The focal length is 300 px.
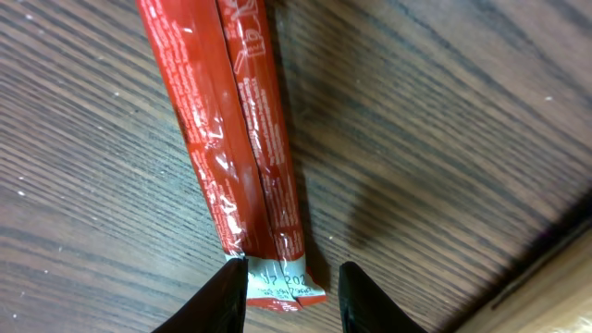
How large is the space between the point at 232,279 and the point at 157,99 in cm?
5.4

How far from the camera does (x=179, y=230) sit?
108 mm

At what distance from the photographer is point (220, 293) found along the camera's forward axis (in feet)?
0.228

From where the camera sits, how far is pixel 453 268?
0.105m

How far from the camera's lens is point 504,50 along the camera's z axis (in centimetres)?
7.1

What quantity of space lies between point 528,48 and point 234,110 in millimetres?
72

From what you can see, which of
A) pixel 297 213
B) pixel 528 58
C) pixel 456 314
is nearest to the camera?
pixel 528 58

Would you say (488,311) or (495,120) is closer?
(495,120)

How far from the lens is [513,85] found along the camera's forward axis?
0.075 metres

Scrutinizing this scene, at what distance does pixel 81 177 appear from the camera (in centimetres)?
10.1

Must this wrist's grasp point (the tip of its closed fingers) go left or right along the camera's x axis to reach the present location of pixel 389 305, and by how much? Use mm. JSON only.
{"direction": "right", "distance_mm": 21}

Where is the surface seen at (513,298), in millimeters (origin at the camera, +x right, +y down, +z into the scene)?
(71, 43, 95)

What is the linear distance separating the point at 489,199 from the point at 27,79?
141 millimetres

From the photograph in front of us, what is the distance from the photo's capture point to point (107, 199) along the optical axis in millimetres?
104

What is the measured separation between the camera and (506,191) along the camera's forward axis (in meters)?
0.089

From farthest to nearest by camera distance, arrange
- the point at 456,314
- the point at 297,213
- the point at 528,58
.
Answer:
the point at 456,314, the point at 297,213, the point at 528,58

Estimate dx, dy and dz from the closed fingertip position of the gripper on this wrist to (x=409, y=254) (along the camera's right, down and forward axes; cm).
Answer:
(4.0, -0.4, 0.9)

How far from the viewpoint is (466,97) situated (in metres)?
0.077

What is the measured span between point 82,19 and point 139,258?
8.5 centimetres

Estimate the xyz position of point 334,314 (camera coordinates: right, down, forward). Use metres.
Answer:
(0.017, 0.061, 0.123)

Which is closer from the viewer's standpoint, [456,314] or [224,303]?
[224,303]

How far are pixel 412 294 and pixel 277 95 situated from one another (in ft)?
0.296

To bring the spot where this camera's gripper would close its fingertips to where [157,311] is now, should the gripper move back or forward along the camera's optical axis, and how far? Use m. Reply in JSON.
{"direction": "forward", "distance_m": 0.038}

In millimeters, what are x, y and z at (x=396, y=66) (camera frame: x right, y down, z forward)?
(26, -25, 75)

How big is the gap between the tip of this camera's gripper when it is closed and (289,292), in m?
0.014

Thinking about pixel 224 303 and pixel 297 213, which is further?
pixel 297 213

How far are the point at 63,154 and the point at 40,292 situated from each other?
0.081 meters
